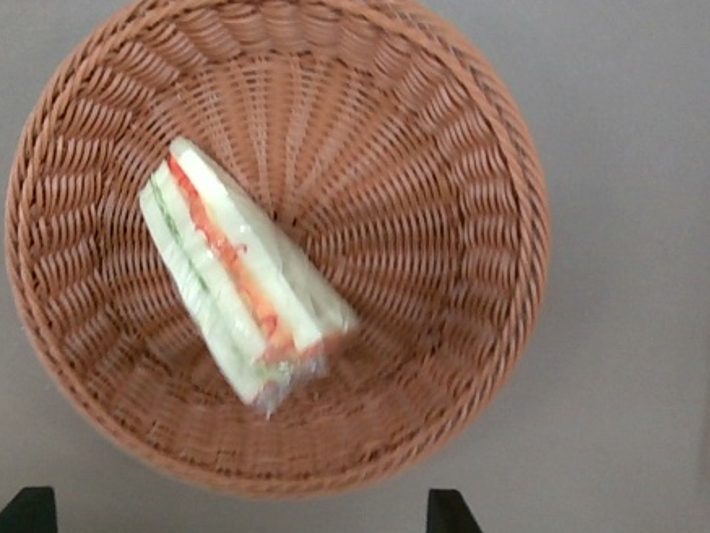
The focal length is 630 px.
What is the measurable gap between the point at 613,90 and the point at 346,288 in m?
0.19

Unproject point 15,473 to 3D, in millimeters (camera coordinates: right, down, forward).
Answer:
(-240, 147, 417)

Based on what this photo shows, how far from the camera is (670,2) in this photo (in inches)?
14.70

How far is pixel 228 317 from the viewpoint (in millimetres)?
285

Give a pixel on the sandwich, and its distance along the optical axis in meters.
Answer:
(241, 280), 0.290 meters

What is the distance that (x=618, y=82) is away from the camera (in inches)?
15.02

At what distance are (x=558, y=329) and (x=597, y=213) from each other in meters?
0.08

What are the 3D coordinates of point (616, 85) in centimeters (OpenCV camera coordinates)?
(14.9, -10.4, 38.2)

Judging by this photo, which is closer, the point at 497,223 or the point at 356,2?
the point at 356,2

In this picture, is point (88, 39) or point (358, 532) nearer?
point (88, 39)

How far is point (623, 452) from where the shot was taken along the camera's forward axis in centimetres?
44.1

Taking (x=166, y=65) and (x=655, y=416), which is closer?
(x=166, y=65)

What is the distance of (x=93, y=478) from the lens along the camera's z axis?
0.42m

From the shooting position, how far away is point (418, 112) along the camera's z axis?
36.4 centimetres

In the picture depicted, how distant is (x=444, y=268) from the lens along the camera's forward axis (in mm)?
385

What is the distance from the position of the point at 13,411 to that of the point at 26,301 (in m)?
0.12

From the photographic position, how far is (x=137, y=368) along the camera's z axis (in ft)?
1.26

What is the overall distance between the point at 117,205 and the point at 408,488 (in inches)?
10.68
